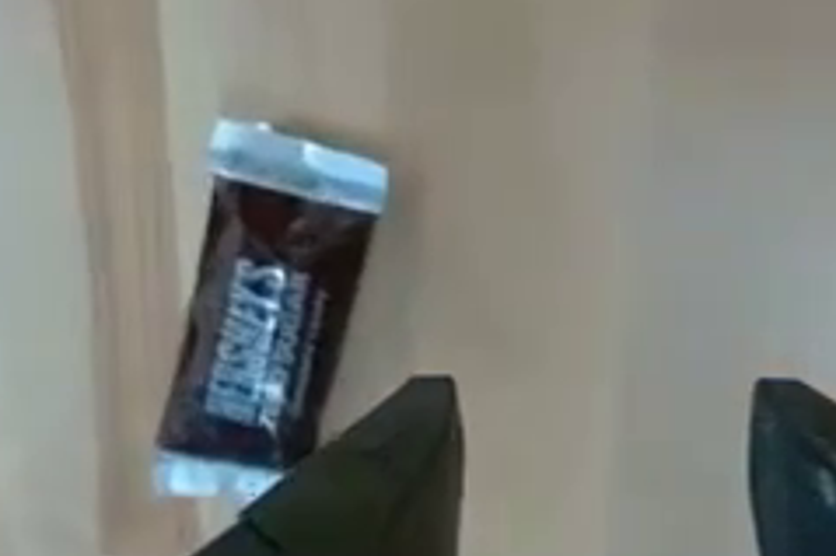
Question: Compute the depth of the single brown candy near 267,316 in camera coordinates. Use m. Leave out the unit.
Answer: 0.210

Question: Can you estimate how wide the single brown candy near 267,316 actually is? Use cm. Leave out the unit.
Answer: 2.8

